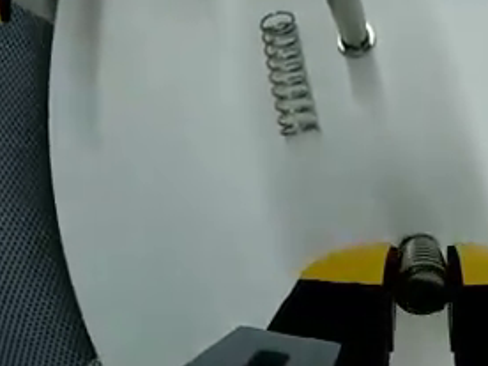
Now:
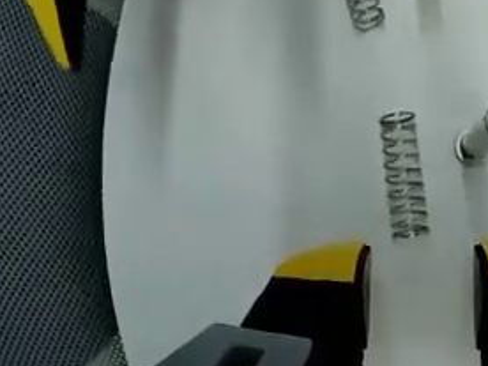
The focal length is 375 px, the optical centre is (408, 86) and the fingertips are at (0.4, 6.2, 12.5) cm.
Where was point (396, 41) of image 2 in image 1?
out of view
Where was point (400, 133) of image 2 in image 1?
[282, 36]
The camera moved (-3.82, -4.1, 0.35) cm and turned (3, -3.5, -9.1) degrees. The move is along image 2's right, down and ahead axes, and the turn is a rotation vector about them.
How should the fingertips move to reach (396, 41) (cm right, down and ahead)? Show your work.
Same point in image 1: out of view, so can't triangulate
Depth ≈ 17.5 cm
Right of the camera = (x − centre x) × depth / focal length = (396 − 408) × 17.5 / 375 = -0.6 cm
Down from the camera = (y − centre y) × depth / focal length = (41 − 86) × 17.5 / 375 = -2.1 cm
From the fingertips = (right, down, depth) − fingertips = (-0.6, -2.1, 17.5) − (0.4, 6.2, 12.5) = (-1.0, -8.3, 5.0) cm
Between the fingers? no
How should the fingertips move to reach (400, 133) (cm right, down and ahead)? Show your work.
Same point in image 1: (282, 36)
Lens distortion: small
Without the rotation = (282, 36) rotated by (-3, 3.5, 9.1) degrees = (315, 39)
Disparity in y = 39 − 133 = -94 px
Pixels from centre = 39 − 86 = -47 px
Depth = (focal length × move down − pixels from centre × move ahead) / disparity = (375 × (-4.1) − (-47) × 0.35) / (-94) = (-1537.5 − (-16.45)) / (-94) = -1521.05 / (-94) = 16.2 cm
Right of the camera = (x − centre x) × depth / focal length = (400 − 408) × 16.2 / 375 = -0.3 cm
Down from the camera = (y − centre y) × depth / focal length = (133 − 86) × 16.2 / 375 = 2.0 cm
From the fingertips = (right, down, depth) − fingertips = (-0.3, 2.0, 16.2) − (0.4, 6.2, 12.5) = (-0.7, -4.2, 3.7) cm
Between the fingers? no
